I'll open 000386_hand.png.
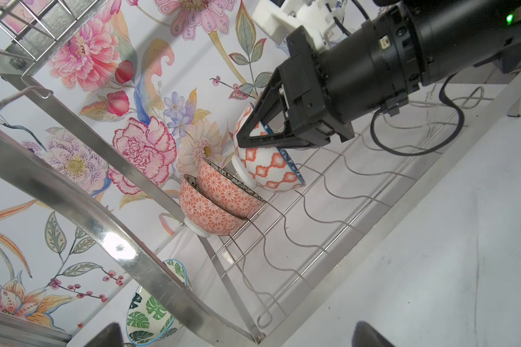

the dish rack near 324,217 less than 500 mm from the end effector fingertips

Yes

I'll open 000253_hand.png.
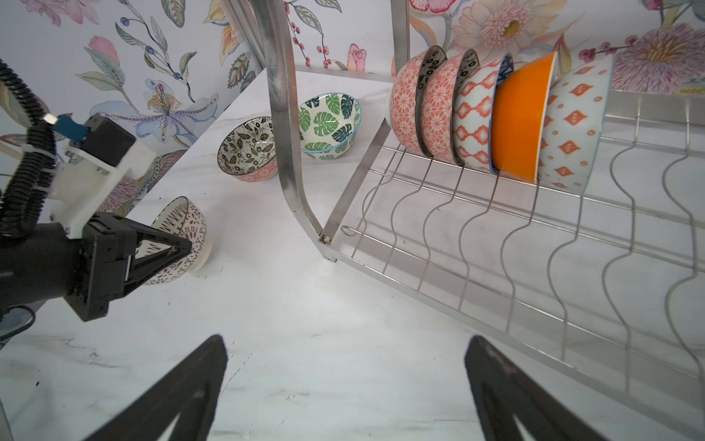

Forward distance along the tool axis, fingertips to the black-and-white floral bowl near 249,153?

Along the gripper's pointing direction, the black-and-white floral bowl near 249,153 lies ahead of the fingertips by 372 mm.

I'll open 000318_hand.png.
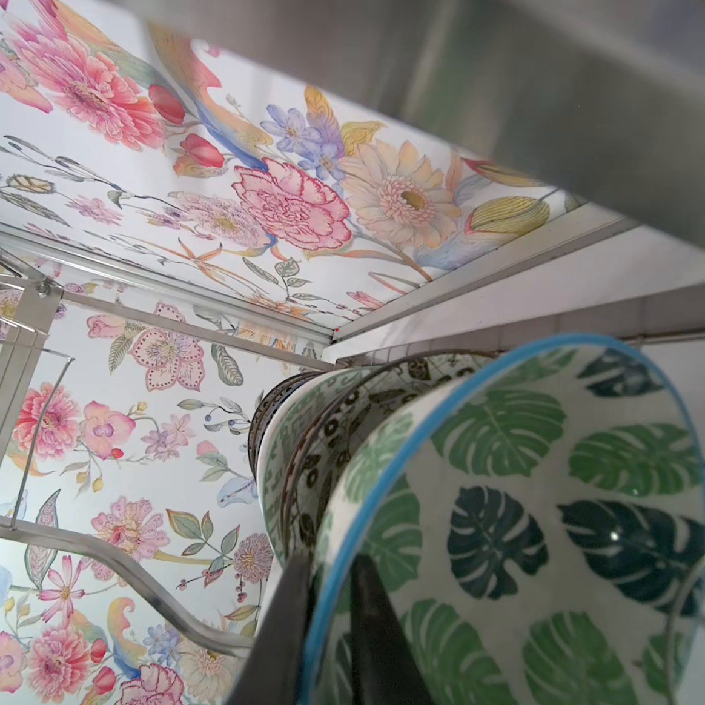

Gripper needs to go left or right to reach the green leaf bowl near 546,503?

Horizontally, the green leaf bowl near 546,503 is offset from the gripper to the right.

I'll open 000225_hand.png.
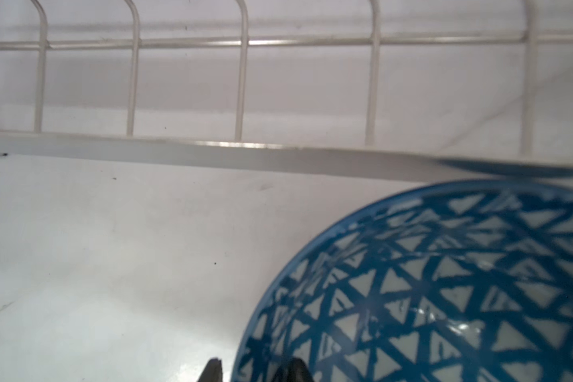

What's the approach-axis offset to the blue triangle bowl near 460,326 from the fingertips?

Depth-wise, along the approach, the blue triangle bowl near 460,326 lies in front of the fingers by 16 mm.

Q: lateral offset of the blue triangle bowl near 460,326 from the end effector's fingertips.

Lining my fingers up with the blue triangle bowl near 460,326 takes a sideways move of 81 mm to the right.

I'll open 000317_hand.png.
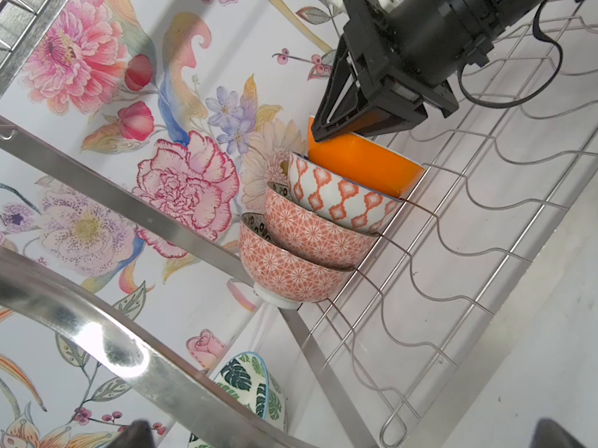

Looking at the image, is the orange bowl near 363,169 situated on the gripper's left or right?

Horizontally, the orange bowl near 363,169 is offset from the gripper to the right.

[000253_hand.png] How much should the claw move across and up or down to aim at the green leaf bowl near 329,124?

The end effector points straight at the green leaf bowl near 329,124 after shifting 30 mm to the left and 22 mm up.

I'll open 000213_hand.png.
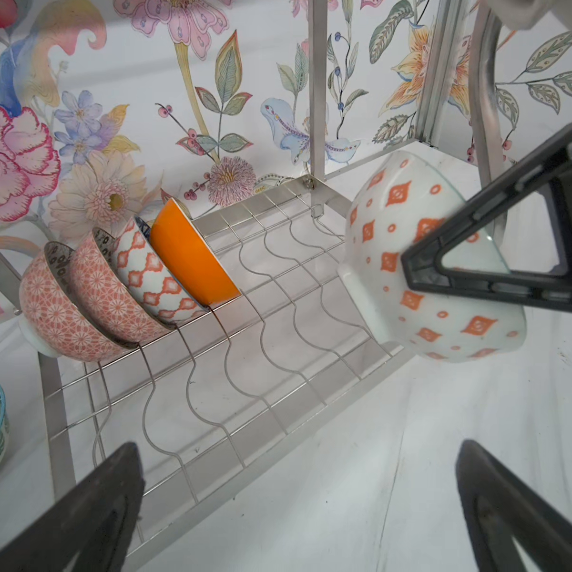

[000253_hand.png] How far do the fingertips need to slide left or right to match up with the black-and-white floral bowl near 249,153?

The left-right offset of the black-and-white floral bowl near 249,153 with respect to the end effector is 174 mm to the left.

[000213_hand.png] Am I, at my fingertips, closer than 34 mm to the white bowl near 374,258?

No

